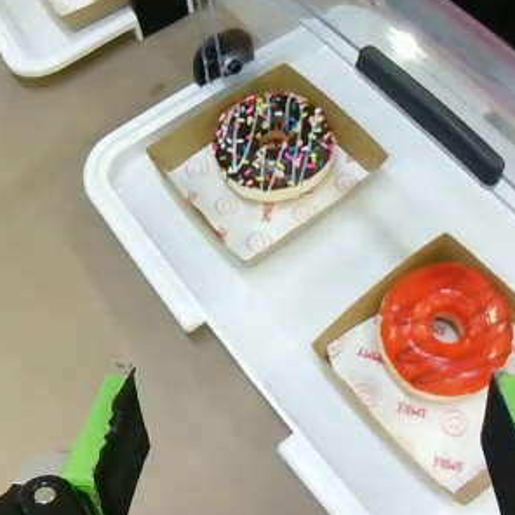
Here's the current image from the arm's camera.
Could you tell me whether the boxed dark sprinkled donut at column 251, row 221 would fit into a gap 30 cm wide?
Yes.
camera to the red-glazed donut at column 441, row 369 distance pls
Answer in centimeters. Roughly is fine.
39 cm.
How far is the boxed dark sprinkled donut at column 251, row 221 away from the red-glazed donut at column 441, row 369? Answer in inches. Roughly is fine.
7 in.
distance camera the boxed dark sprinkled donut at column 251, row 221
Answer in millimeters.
478 mm.
